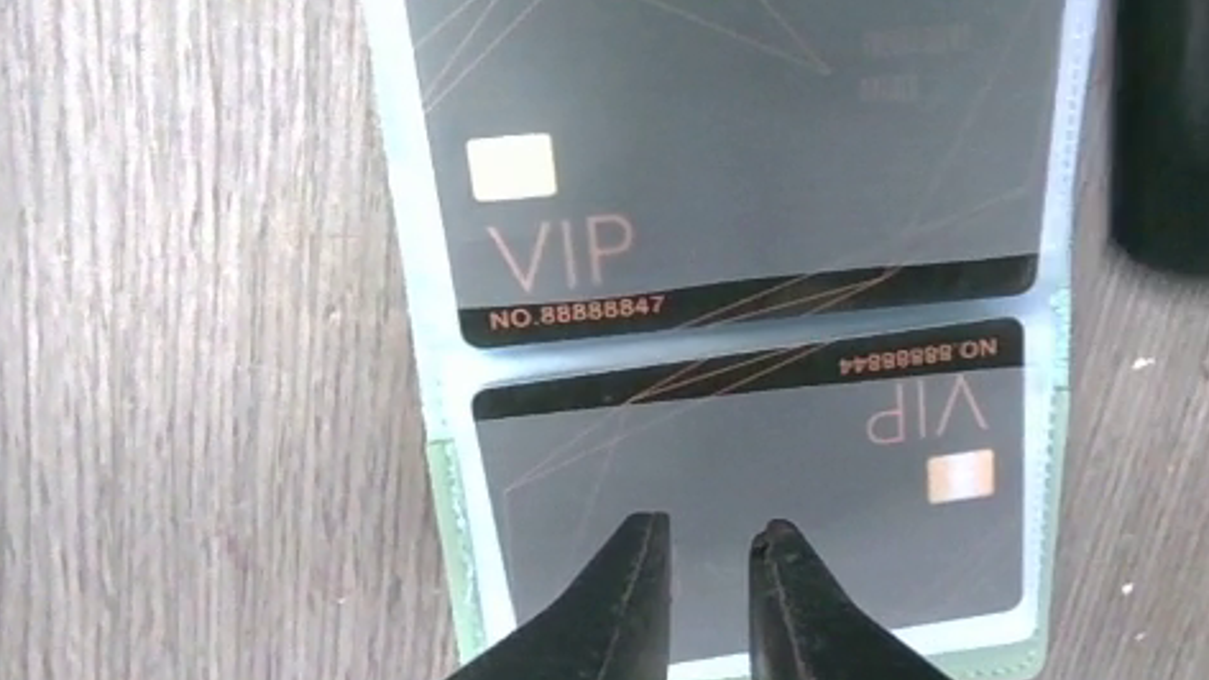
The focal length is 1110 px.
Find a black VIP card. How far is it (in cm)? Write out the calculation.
Pixel: (742, 103)
Edge pixels: (433, 150), (1052, 100)
Size in the image = √((1052 - 433)² + (150 - 100)²) = 621 px
Actual size ≈ 8.5 cm
Depth = focal length × actual size / size in the image = 1110 × 8.5 / 621 = 15.2 cm
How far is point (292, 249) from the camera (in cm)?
16.3
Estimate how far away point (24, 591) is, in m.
0.176
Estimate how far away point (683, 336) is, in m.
0.162
